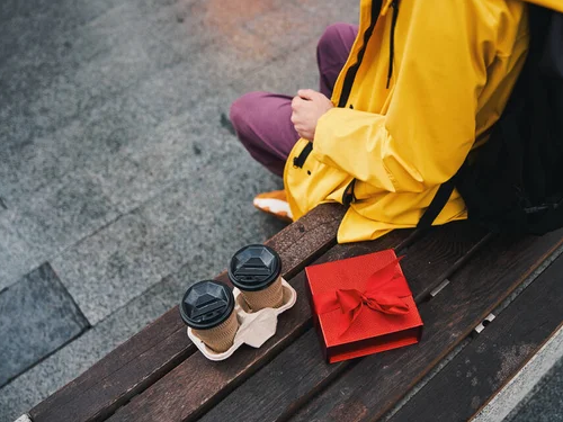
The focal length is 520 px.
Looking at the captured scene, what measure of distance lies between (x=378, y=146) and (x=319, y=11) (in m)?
2.37

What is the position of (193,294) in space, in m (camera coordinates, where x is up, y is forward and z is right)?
(-0.20, 1.26, -0.21)

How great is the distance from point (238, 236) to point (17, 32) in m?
2.24

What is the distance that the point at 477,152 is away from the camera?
1454 mm

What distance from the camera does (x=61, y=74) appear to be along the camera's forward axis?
318 centimetres

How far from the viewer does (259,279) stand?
128cm

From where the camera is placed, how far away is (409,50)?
1106 millimetres

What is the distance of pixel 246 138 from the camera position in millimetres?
2175

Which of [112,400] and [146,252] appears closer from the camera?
[112,400]

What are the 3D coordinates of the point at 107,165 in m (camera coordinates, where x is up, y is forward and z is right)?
(0.23, 2.71, -0.89)

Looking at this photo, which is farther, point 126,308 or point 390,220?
point 126,308

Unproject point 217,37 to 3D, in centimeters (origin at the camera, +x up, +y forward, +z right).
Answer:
(108, 329, -40)

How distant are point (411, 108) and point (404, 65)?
10 centimetres

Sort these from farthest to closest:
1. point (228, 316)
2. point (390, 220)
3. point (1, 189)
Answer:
point (1, 189) > point (390, 220) > point (228, 316)

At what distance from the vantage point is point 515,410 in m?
1.91

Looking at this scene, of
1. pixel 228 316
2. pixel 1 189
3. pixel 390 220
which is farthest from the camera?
pixel 1 189

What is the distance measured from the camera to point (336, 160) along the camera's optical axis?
144 centimetres

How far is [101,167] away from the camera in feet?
8.87

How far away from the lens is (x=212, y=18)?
3.41 meters

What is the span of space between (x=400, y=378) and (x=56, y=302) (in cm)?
158

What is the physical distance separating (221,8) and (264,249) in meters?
2.60

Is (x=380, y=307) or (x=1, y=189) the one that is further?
(x=1, y=189)

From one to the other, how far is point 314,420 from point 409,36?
0.92m
